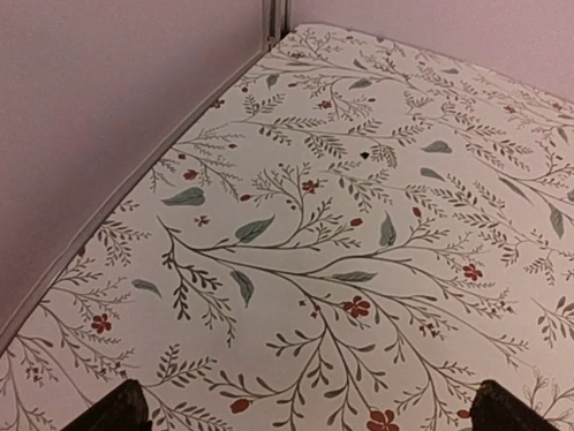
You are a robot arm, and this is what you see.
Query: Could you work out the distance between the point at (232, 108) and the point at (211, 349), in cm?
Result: 23.5 cm.
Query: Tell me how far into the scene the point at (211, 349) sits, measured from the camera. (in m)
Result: 0.221 m.
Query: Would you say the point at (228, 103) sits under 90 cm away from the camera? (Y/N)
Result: Y.
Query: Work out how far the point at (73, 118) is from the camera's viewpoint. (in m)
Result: 0.280 m.
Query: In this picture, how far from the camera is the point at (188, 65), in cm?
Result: 40.0 cm.
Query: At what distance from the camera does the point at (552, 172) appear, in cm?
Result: 33.0 cm.
